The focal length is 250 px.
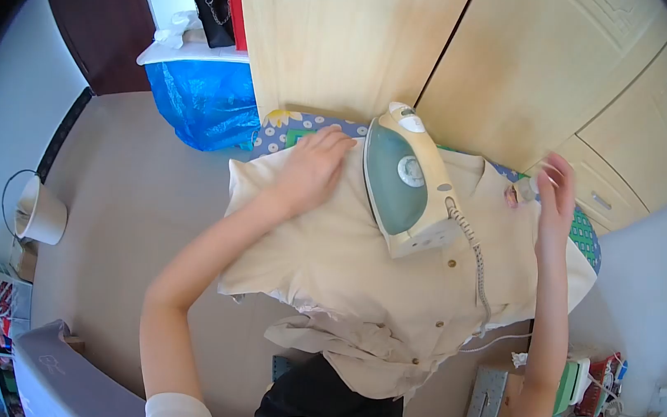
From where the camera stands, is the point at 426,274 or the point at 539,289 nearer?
the point at 539,289

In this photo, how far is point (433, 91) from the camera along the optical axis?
363 mm

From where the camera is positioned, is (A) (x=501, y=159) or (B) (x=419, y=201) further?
(A) (x=501, y=159)

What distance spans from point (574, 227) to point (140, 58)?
133.6 centimetres

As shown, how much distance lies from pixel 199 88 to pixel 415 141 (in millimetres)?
690

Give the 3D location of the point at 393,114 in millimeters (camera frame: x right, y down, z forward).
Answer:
(82, -131, 327)

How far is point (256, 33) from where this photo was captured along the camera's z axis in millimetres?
311

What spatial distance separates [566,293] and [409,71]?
38.1cm

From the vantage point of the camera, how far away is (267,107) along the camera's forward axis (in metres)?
0.471

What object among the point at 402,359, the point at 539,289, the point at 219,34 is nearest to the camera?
the point at 539,289

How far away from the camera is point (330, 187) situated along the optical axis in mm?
344

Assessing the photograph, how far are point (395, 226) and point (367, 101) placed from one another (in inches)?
8.97

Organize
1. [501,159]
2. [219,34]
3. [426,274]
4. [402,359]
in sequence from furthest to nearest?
1. [219,34]
2. [501,159]
3. [402,359]
4. [426,274]

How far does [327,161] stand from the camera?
0.319m

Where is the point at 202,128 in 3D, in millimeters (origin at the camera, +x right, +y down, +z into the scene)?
(-442, -274, 746)

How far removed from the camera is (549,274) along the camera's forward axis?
21.6cm

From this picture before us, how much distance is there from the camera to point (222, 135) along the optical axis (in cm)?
76.8

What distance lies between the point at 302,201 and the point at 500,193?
14.60 inches

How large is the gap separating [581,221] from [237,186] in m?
0.784

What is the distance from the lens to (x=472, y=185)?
0.419 m

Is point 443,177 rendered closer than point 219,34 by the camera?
Yes

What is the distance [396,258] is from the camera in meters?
0.343

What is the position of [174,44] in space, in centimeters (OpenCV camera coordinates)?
(-47.5, -49.6, 52.5)
